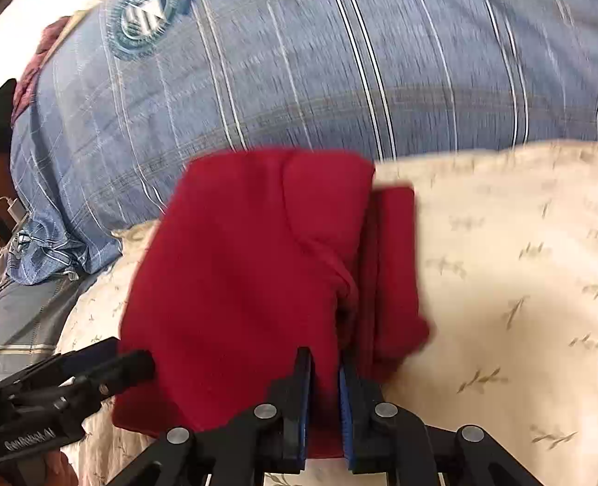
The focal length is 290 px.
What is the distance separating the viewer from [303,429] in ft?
0.23

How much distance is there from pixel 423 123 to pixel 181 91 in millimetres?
278

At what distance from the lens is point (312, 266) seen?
0.14m

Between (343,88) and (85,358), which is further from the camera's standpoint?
(343,88)

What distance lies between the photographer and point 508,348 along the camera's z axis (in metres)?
0.11

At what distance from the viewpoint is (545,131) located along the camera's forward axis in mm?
206

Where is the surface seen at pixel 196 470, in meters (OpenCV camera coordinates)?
(-0.030, 0.060, 0.056)

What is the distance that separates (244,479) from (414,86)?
30.9 centimetres

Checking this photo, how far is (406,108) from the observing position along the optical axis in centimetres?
24.9

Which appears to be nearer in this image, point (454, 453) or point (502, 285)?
point (454, 453)

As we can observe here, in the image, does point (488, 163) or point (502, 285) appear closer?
point (502, 285)

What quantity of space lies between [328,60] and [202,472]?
31.8 cm

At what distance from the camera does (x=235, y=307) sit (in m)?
0.15

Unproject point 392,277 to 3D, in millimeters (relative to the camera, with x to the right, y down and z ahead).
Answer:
(53, 19, 154)

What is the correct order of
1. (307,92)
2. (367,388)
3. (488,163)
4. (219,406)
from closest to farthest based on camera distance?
1. (367,388)
2. (219,406)
3. (488,163)
4. (307,92)

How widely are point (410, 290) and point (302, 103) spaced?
0.720 ft

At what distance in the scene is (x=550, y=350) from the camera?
97 mm

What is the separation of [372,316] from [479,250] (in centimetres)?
9.1

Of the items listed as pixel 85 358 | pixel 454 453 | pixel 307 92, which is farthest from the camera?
pixel 307 92

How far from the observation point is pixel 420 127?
0.841 ft

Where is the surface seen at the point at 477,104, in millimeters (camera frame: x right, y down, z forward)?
(173, -147, 222)

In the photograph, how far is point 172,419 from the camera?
130 millimetres

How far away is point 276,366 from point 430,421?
79mm
